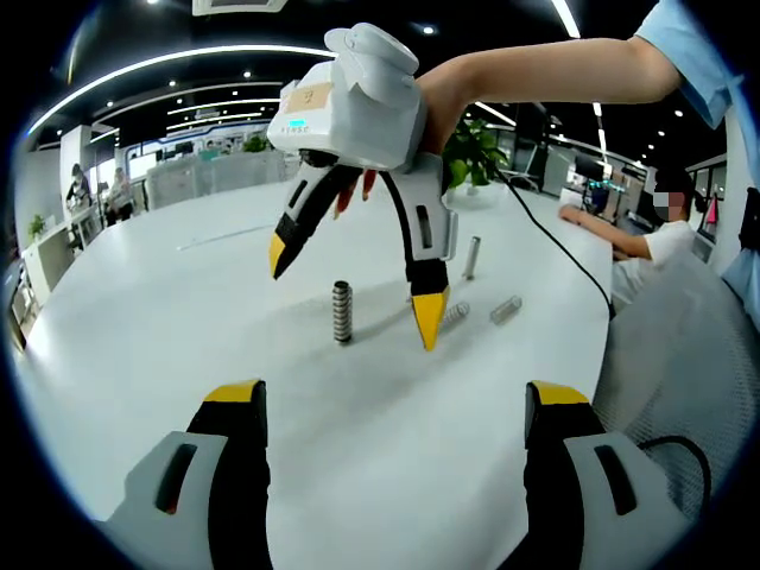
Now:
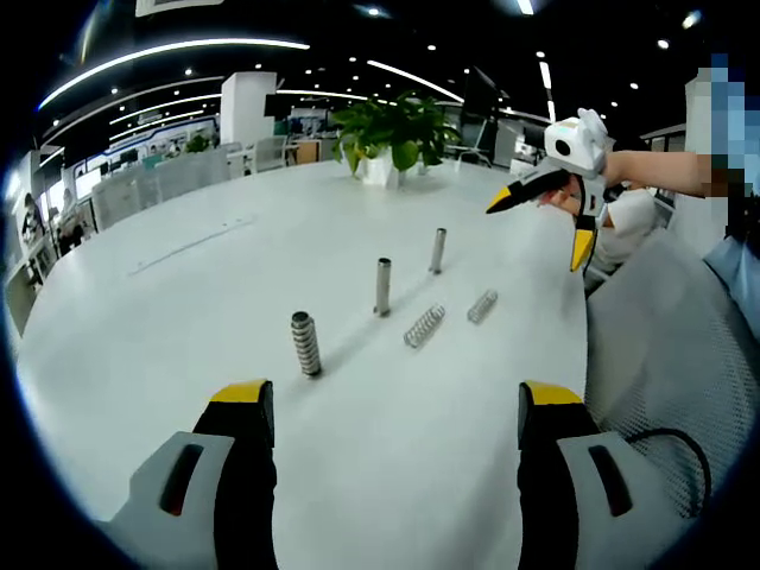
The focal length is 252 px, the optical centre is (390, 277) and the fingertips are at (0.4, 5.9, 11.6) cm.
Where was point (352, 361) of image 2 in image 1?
[379, 337]
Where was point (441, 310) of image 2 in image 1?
[466, 307]
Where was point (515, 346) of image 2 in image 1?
[532, 347]
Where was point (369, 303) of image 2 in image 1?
[404, 294]
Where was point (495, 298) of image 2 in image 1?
[519, 304]
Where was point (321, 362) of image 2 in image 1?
[352, 332]
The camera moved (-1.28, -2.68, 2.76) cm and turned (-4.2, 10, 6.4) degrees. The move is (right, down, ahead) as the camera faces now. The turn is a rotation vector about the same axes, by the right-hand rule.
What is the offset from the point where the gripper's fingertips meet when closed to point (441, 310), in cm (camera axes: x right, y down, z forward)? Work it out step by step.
Same point in image 1: (466, 307)
Lens distortion: small
Without the rotation = (466, 307) rotated by (4.2, -10, -6.4) degrees = (421, 282)
Disparity in y = 282 − 310 = -28 px
Pixels from centre = 282 − 277 = 5 px
Depth = (focal length × move down − pixels from centre × move ahead) ÷ disparity = (252 × (-2.68) − 5 × 2.76) ÷ (-28) = (-675.36 − 13.8) ÷ (-28) = -689.16 ÷ (-28) = 24.6 cm
Right of the camera = (x − centre x) × depth ÷ focal length = (441 − 390) × 24.6 ÷ 252 = 5.0 cm
Down from the camera = (y − centre y) × depth ÷ focal length = (310 − 277) × 24.6 ÷ 252 = 3.2 cm
From the fingertips = (right, down, depth) − fingertips = (5.0, 3.2, 24.6) − (0.4, 5.9, 11.6) = (4.6, -2.7, 13.0) cm
If I closed now, would that point be between the fingertips? no
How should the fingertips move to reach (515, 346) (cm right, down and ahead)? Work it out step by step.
Same point in image 1: (532, 347)
Lens distortion: large, but it has little effect on this depth
Without the rotation = (532, 347) rotated by (4.2, -10, -6.4) degrees = (482, 311)
Disparity in y = 311 − 346 = -35 px
Pixels from centre = 311 − 277 = 34 px
Depth = (focal length × move down − pixels from centre × move ahead) ÷ disparity = (252 × (-2.68) − 34 × 2.76) ÷ (-35) = (-675.36 − 93.84) ÷ (-35) = -769.2 ÷ (-35) = 22.0 cm
Right of the camera ≈ 12.3 cm
Down from the camera ≈ 6.8 cm
From the fingertips = (right, down, depth) − fingertips = (12.3, 6.8, 22.0) − (0.4, 5.9, 11.6) = (11.9, 0.9, 10.4) cm
If I closed now, would that point be between the fingertips? no
